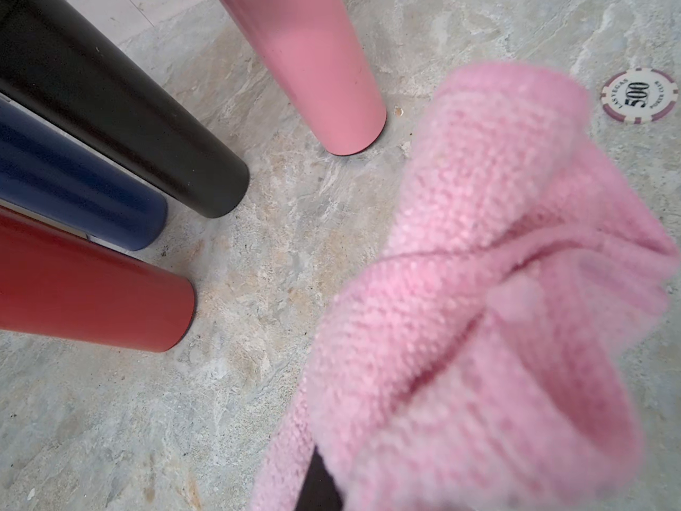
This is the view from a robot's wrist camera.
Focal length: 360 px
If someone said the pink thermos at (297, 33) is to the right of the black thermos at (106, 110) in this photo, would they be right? yes
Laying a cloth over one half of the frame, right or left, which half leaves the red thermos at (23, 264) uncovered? right
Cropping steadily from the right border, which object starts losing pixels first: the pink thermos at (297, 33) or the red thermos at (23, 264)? the pink thermos
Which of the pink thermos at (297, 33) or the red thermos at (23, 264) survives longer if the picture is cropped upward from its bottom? the pink thermos
